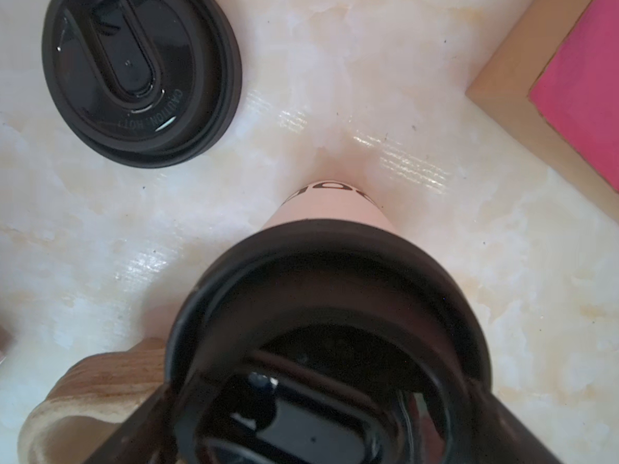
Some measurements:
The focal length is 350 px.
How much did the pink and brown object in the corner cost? I can't tell its price from the photo.
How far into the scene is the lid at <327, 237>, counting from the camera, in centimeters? 8.3 cm
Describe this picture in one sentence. A close view looking down at a pale marbled surface shows dark plastic lids, a light-coloured cup, a wood-look item and part of a brown and pink object.
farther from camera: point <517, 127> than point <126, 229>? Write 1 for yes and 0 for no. 0
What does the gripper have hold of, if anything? A black plastic lid
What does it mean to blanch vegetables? Boil them briefly, then chill quickly
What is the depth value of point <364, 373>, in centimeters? 8.2 cm
